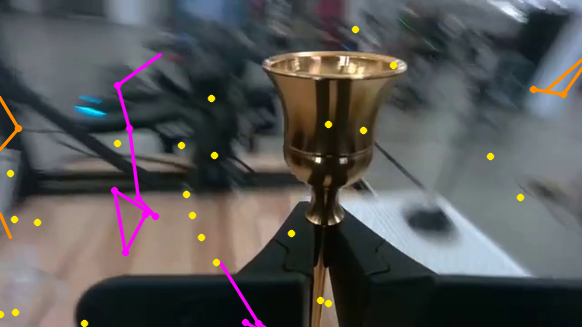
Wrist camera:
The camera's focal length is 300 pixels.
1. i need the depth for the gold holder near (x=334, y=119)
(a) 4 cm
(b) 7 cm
b
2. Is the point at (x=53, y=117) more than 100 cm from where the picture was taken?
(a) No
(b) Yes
a
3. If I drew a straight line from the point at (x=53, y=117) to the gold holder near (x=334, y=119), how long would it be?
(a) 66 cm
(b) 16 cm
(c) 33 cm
a
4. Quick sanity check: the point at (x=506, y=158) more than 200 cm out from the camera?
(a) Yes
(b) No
a
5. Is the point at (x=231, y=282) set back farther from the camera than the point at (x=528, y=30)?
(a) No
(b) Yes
a
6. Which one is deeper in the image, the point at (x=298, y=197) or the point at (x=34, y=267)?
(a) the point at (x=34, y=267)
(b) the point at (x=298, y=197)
b
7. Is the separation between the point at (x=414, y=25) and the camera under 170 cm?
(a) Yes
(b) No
b
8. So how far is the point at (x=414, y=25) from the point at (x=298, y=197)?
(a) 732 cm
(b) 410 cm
b
